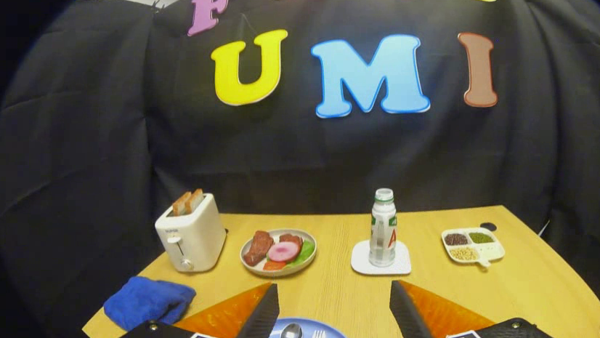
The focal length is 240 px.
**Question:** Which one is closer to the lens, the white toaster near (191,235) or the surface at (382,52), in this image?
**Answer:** the white toaster near (191,235)

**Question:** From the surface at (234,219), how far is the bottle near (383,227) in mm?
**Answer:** 611mm

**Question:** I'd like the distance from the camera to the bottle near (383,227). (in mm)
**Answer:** 459mm

